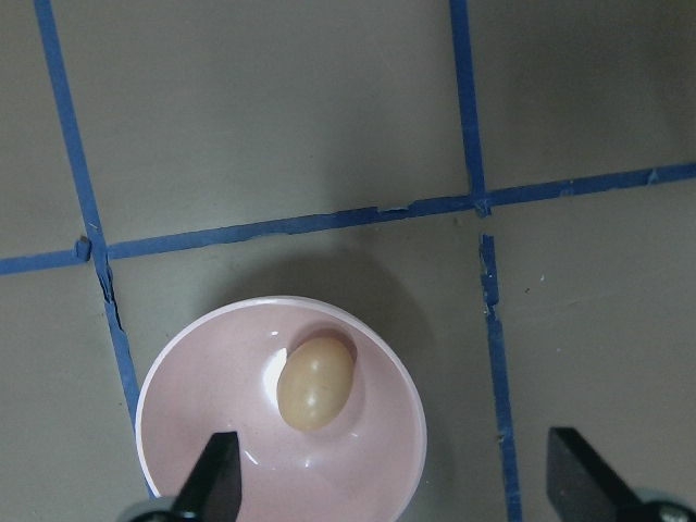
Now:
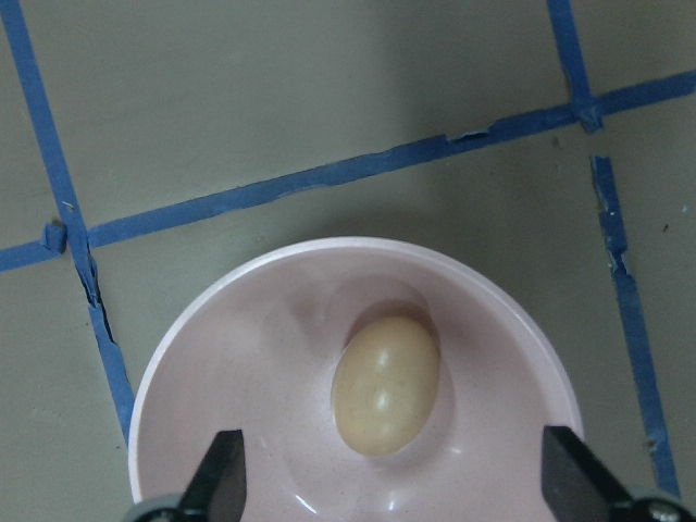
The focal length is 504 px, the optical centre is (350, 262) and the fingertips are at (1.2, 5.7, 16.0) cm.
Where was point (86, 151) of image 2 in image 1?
[109, 188]
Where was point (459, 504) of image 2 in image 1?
[356, 466]
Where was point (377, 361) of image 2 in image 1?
[309, 370]
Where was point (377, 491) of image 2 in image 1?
[304, 451]
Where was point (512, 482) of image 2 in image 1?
[389, 456]
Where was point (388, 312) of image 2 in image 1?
[323, 334]
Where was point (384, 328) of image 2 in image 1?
[317, 347]
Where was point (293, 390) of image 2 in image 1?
[250, 377]
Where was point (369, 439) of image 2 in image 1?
[300, 421]
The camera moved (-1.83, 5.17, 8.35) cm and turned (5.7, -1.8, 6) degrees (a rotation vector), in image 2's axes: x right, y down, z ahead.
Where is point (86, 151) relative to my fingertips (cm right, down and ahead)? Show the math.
Match in image 1: (109, 188)
Lens distortion: small
Corrected for the turn = (109, 188) rotated by (-5.7, 1.8, -6) degrees = (126, 263)
Parallax in y = 263 - 151 = 112 px
Pixels from centre = 263 - 262 = 1 px
Depth = (focal length * move down - pixels from centre * move ahead) / parallax = (504 * 5.17 - 1 * 8.35) / 112 = (2605.68 - 8.35) / 112 = 2597.33 / 112 = 23.2 cm
Right of the camera = (x - centre x) * depth / focal length = (86 - 350) * 23.2 / 504 = -12.2 cm
Down from the camera = (y - centre y) * depth / focal length = (151 - 262) * 23.2 / 504 = -5.1 cm
Offset = (right, down, depth) - fingertips = (-12.2, -5.1, 23.2) - (1.2, 5.7, 16.0) = (-13.4, -10.8, 7.2) cm
Between the fingers? no
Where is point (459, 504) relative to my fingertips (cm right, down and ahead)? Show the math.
Match in image 1: (356, 466)
Lens distortion: small
Corrected for the turn = (356, 466) rotated by (-5.7, 1.8, -6) degrees = (398, 525)
Parallax in x = 398 - 459 = -61 px
Pixels from centre = 398 - 350 = 48 px
Depth = (focal length * move right - pixels from centre * move ahead) / parallax = (504 * (-1.83) - 48 * 8.35) / (-61) = (-922.32 - 400.8) / (-61) = -1323.12 / (-61) = 21.7 cm
Right of the camera = (x - centre x) * depth / focal length = (459 - 350) * 21.7 / 504 = 4.7 cm
Down from the camera = (y - centre y) * depth / focal length = (504 - 262) * 21.7 / 504 = 10.4 cm
Offset = (right, down, depth) - fingertips = (4.7, 10.4, 21.7) - (1.2, 5.7, 16.0) = (3.5, 4.7, 5.7) cm
Between the fingers? no
